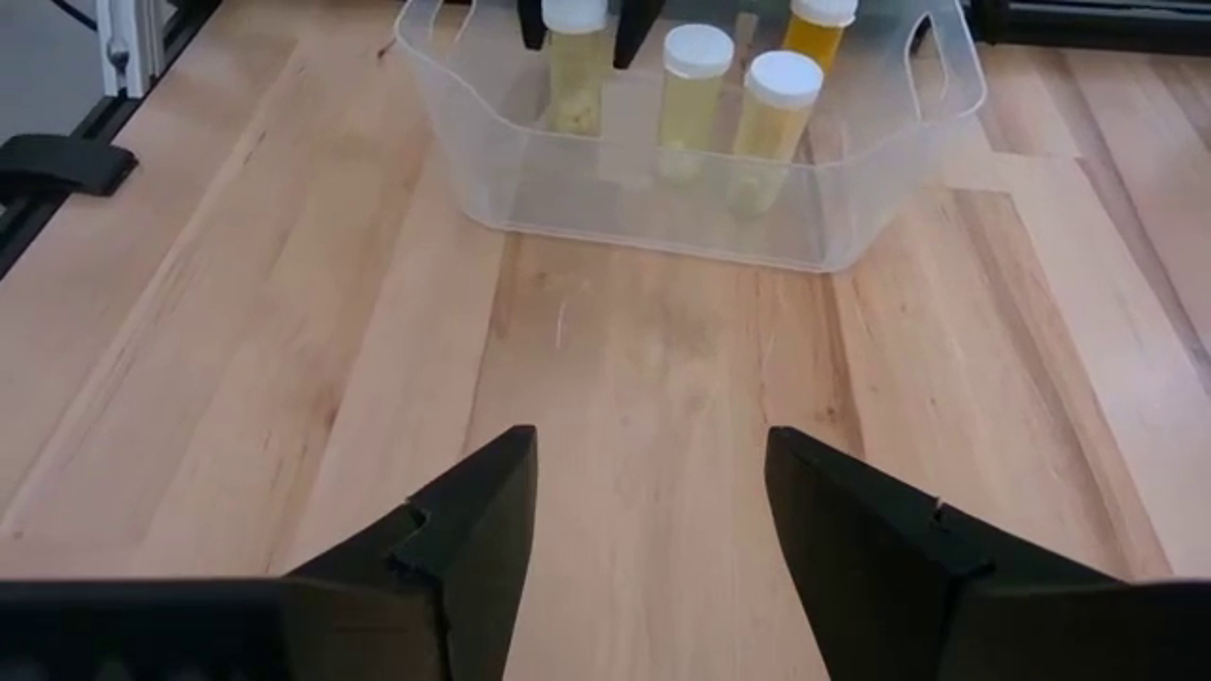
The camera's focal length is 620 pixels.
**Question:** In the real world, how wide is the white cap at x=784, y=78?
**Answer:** I'd estimate 27 millimetres.

